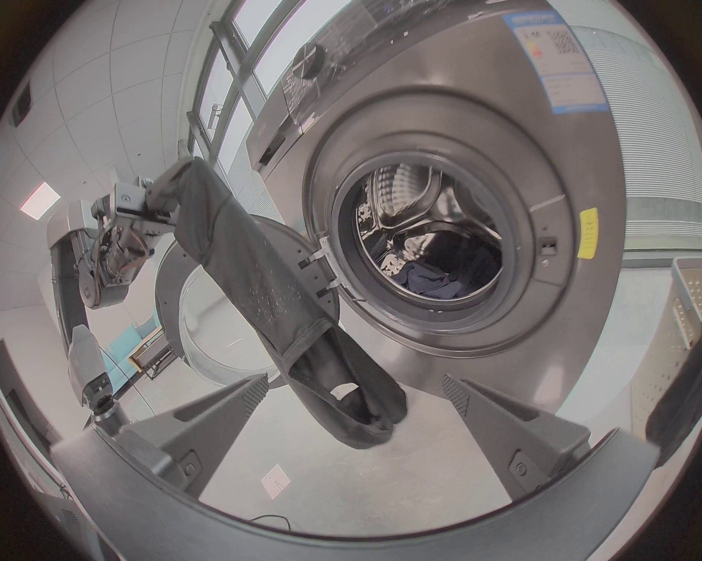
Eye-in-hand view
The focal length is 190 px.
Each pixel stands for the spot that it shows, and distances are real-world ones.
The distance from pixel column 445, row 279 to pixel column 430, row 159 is thirty-three centimetres.
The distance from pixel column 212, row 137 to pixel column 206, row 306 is two hundred seventy-six centimetres.
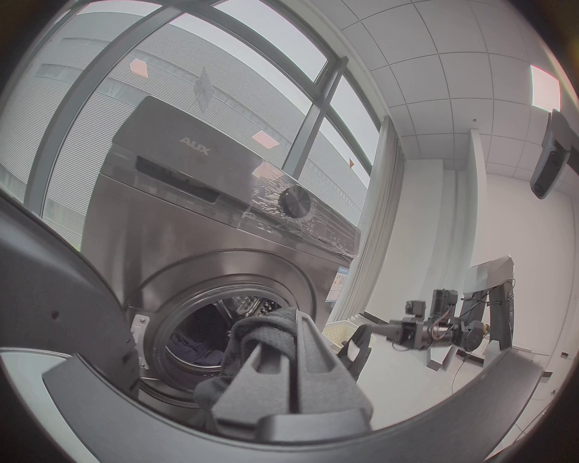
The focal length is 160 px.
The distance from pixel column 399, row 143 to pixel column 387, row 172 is eighty-eight centimetres.
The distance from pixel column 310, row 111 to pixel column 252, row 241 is one hundred forty-six centimetres.
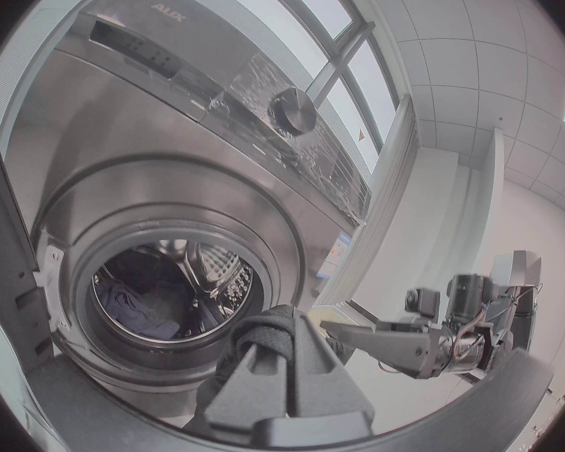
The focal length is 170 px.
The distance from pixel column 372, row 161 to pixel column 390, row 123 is sixty-two centimetres.
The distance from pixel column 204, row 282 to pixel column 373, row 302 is two hundred thirty-eight centimetres.
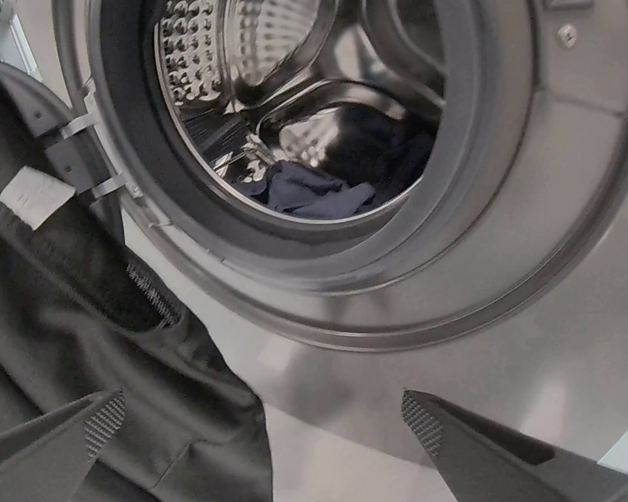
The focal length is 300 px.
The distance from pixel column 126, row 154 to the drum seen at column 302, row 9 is thirty-two centimetres.
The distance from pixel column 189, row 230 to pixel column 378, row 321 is twenty centimetres.
